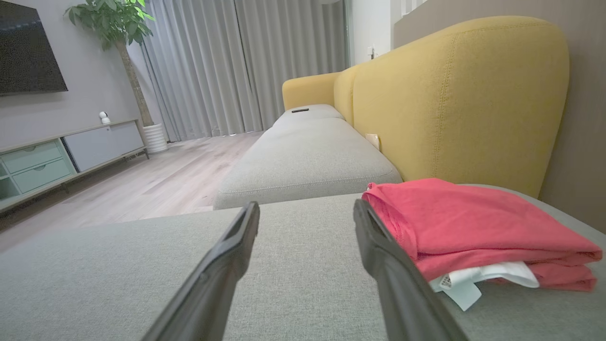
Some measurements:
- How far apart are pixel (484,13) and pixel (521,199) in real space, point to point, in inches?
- Approximately 30.9 inches.
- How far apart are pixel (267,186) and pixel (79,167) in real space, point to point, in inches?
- Approximately 90.3 inches.
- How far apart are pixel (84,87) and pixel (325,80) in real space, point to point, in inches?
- Approximately 104.6 inches.
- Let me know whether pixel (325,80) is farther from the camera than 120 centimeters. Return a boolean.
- True
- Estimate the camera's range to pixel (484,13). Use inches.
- Approximately 27.9 inches.
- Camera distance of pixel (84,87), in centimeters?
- Approximately 242.7 centimeters.
